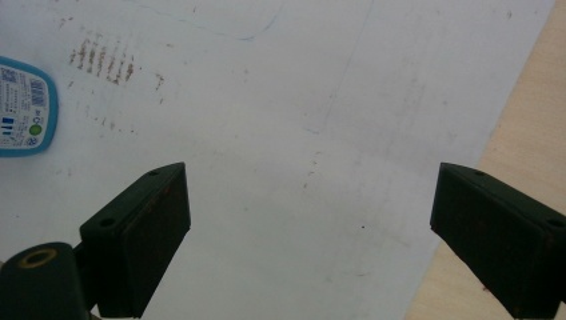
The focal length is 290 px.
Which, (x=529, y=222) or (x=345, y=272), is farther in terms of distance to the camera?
(x=345, y=272)

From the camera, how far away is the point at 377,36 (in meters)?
0.23

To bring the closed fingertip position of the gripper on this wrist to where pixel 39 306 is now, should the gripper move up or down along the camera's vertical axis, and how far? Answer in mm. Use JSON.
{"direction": "down", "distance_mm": 18}

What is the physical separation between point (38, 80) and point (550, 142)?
446 mm

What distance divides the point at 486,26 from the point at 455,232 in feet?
0.71

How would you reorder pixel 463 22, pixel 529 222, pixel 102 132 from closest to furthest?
pixel 529 222 → pixel 463 22 → pixel 102 132

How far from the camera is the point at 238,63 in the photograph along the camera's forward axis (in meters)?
0.26

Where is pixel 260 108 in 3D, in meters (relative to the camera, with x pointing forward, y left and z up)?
(0.254, 0.019, 0.045)

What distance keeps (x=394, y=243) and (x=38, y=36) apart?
0.40 m

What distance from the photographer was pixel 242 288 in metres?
0.26

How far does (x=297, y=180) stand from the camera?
250 mm

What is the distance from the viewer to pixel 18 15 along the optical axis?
29.7 cm

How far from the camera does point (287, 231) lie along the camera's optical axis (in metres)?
0.25

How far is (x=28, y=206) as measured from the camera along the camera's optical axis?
0.30 metres

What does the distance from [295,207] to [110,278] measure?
0.635ft

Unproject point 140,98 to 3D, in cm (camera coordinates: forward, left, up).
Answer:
(27.5, 13.5, 5.9)

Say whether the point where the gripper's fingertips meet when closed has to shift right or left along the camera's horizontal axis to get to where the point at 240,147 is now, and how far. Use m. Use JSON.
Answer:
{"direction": "left", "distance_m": 0.046}

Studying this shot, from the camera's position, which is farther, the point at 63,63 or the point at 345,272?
the point at 63,63

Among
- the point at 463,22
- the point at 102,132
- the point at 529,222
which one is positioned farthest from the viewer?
the point at 102,132

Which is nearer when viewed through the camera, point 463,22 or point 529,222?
point 529,222

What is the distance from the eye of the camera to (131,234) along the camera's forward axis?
65 mm

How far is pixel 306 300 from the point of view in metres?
0.25

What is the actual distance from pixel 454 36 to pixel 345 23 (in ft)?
0.28

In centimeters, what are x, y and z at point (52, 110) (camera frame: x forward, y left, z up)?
(28.2, 22.5, 4.9)

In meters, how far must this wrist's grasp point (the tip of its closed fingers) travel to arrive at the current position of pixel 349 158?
0.14

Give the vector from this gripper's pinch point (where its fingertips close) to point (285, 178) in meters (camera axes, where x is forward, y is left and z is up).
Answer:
(0.139, 0.007, -0.009)

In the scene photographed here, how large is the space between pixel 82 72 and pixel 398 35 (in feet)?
0.97
